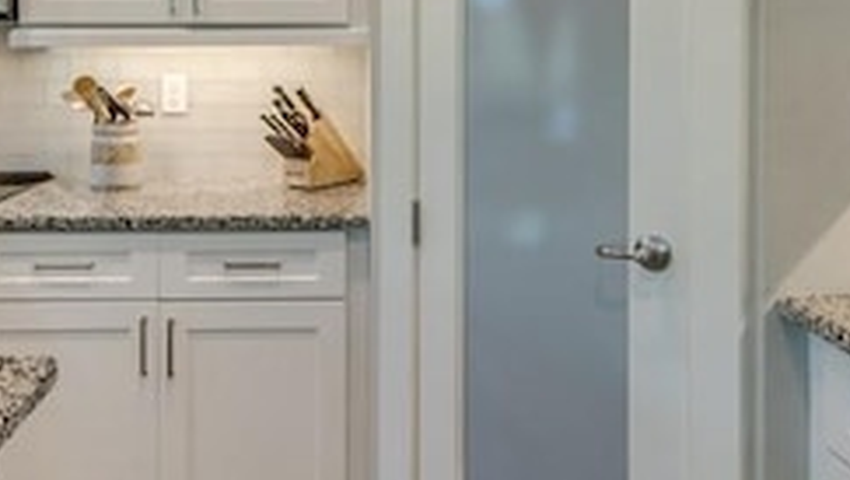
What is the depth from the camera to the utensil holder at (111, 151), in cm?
287.9
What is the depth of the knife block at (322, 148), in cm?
292.4
